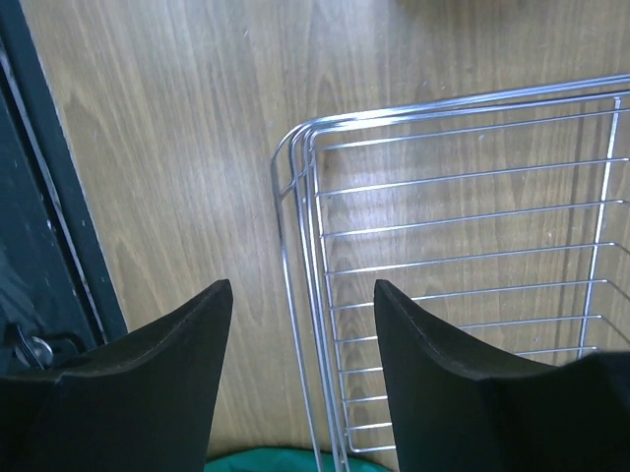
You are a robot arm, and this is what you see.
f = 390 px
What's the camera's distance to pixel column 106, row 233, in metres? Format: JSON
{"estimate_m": 0.296}
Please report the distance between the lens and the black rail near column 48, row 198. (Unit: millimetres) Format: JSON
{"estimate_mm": 287}
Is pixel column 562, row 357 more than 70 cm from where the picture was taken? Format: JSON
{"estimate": false}
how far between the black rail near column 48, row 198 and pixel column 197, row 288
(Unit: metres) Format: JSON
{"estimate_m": 0.129}
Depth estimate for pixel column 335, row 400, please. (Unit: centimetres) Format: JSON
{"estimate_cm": 35.5}
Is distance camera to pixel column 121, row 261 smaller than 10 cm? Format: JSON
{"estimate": false}
